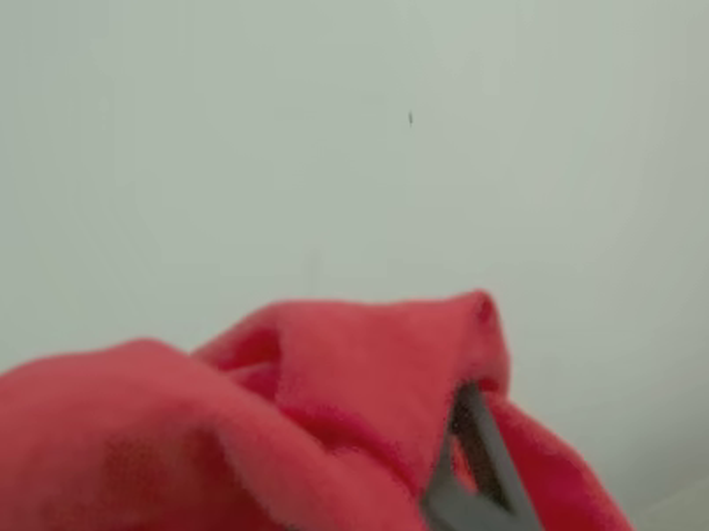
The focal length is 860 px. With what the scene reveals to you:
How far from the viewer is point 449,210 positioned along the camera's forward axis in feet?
2.34

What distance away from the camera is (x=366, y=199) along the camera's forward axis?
0.67m

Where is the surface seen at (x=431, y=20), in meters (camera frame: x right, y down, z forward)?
(0.059, -0.185, 0.657)

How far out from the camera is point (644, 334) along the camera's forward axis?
35.14 inches

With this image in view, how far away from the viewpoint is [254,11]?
0.58 m

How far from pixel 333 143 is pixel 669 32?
36.4cm

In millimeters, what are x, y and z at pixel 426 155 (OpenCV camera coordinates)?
(58, -87, 687)

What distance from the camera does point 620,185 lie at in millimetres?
814

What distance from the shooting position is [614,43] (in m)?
0.76

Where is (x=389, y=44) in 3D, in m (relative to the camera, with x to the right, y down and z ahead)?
(0.027, -0.162, 0.644)

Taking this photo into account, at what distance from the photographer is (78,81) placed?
0.54 metres

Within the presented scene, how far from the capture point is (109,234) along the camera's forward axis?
0.57 meters

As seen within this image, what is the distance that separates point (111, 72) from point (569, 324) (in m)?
0.49

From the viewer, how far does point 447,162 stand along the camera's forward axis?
70.1 centimetres
